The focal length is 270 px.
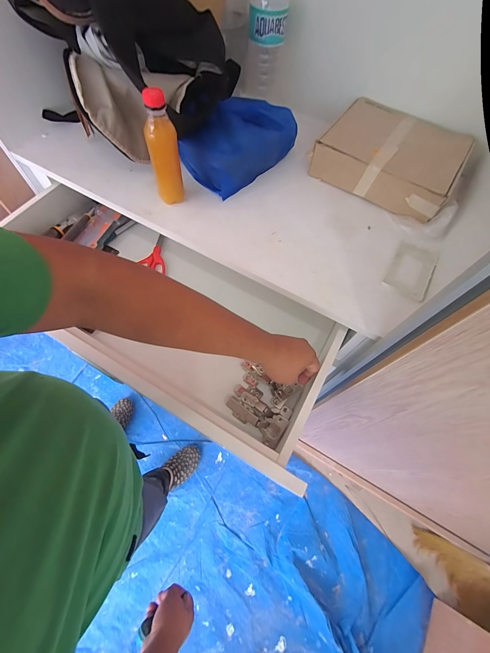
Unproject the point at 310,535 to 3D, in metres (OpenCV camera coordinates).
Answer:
(0.259, 0.822, 1.083)

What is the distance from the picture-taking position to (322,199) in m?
0.57

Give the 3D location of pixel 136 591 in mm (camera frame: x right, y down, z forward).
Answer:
(-397, 969, 1005)

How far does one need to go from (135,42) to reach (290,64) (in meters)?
0.32

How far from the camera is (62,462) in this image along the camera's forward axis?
239 mm

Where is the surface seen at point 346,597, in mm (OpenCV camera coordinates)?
(366, 977, 992)

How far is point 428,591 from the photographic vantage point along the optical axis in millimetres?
1027

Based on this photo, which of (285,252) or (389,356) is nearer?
(389,356)

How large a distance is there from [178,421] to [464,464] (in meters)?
1.04

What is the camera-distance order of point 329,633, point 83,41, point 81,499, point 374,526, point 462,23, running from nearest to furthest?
point 81,499 < point 83,41 < point 462,23 < point 329,633 < point 374,526

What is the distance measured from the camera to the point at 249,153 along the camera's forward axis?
0.52m

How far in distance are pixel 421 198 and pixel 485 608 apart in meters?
1.47

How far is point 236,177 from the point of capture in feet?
1.72

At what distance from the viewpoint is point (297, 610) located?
97.6cm

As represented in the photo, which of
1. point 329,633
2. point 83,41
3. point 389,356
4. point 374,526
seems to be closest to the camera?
point 389,356

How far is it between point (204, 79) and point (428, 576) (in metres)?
1.71

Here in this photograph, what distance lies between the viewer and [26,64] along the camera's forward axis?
0.51 m

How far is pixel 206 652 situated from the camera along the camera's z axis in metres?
0.92

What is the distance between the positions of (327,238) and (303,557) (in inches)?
45.88

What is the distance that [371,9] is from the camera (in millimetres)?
529

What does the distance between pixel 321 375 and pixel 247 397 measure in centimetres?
13.7

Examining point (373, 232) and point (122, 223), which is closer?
point (373, 232)

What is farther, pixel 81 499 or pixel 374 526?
pixel 374 526
